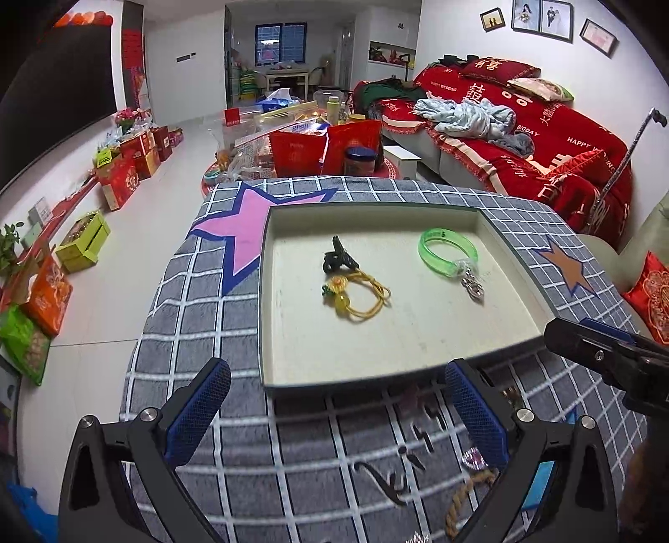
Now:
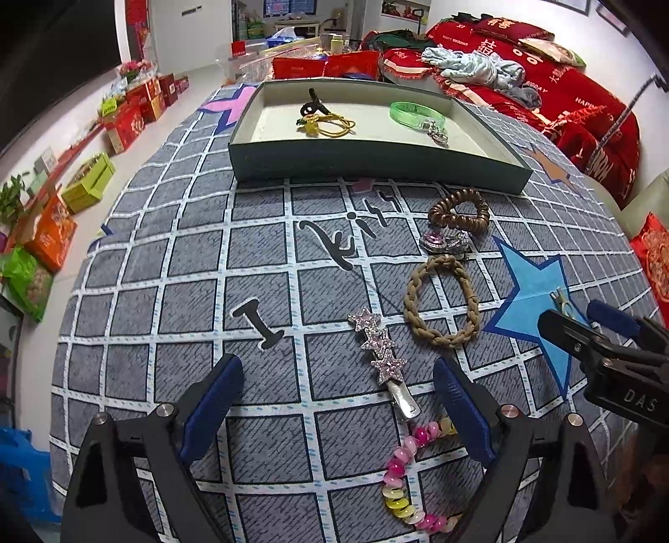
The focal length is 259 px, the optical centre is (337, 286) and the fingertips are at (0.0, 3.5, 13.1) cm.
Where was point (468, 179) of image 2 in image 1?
[505, 358]
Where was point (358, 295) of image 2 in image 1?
[412, 525]
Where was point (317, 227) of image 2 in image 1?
[372, 468]
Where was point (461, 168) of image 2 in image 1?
[501, 352]
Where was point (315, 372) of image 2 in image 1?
out of view
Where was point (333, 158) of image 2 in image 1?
[378, 381]
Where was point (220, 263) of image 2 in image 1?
[286, 510]
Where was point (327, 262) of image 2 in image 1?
[385, 503]
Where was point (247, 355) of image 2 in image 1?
out of view
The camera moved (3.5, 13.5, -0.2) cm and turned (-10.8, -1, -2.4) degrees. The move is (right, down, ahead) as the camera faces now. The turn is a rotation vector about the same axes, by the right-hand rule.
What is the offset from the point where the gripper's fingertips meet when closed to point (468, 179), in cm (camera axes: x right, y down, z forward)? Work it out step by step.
Match in image 1: (505, 358)
Lens distortion: too large to triangulate
Depth ≈ 20.4 cm
Right of the camera ≈ 12.2 cm
Down from the camera ≈ -9.9 cm
From the fingertips = (right, down, depth) - fingertips = (12.2, -9.9, 20.4) - (0.0, 3.5, 13.1) = (12.2, -13.4, 7.3) cm
Between the fingers? no
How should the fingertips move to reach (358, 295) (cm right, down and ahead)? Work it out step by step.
Match in image 1: (412, 525)
Lens distortion: too large to triangulate
Depth ≈ 14.2 cm
Right of the camera = (x - centre x) · depth / focal length = (358 - 337) · 14.2 / 259 = 1.2 cm
Down from the camera = (y - centre y) · depth / focal length = (295 - 286) · 14.2 / 259 = 0.5 cm
From the fingertips = (right, down, depth) - fingertips = (1.2, 0.5, 14.2) - (0.0, 3.5, 13.1) = (1.2, -3.0, 1.1) cm
Between the fingers? no
